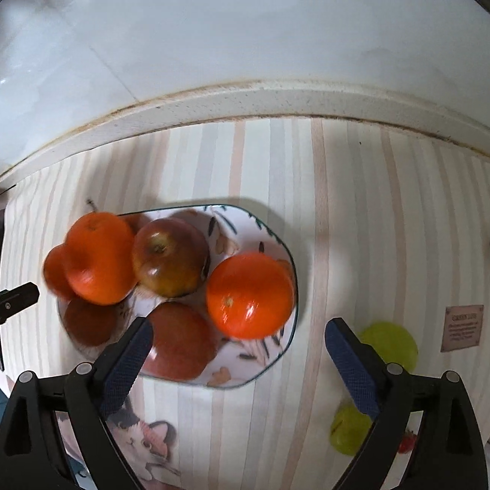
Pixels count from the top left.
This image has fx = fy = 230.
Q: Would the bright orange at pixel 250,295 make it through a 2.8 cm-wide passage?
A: no
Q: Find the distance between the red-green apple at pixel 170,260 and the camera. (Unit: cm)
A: roughly 16.1 cm
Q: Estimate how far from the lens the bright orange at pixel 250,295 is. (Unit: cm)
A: roughly 14.7 cm
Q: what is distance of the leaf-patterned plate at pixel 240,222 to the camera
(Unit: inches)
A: roughly 7.7 in
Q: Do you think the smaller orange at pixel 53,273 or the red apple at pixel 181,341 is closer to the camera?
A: the red apple
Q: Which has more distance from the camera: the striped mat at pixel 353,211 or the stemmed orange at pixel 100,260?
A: the striped mat
